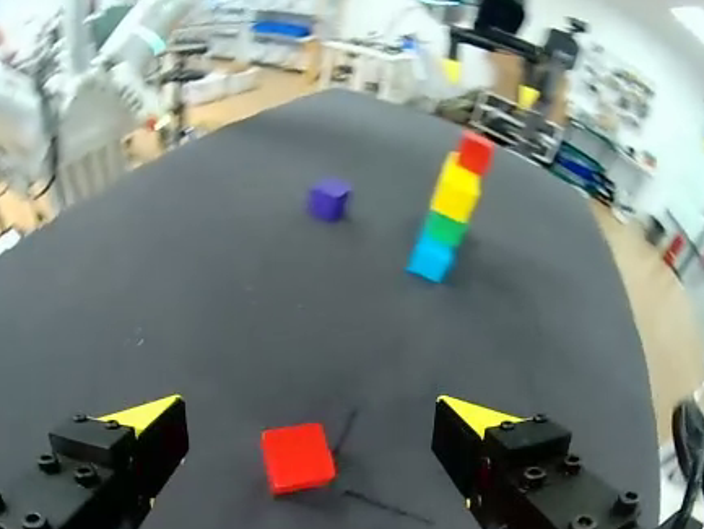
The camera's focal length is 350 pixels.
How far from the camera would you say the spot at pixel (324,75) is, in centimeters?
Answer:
226.3cm
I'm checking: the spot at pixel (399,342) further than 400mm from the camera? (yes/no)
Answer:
No
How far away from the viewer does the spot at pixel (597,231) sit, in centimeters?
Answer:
55.0cm
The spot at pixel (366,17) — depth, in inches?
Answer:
144.5in
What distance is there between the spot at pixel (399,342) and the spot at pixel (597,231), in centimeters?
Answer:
55.6cm
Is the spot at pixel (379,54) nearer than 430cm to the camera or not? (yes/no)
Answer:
Yes
